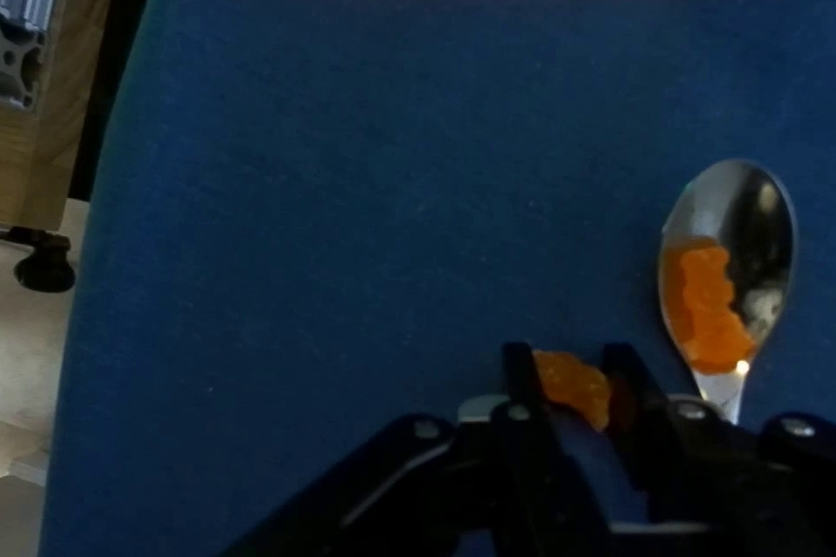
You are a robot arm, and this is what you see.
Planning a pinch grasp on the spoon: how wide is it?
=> Around 33 mm, I'd say.
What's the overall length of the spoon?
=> I'd say 53 mm.
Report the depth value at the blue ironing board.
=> I'd say 179 mm.
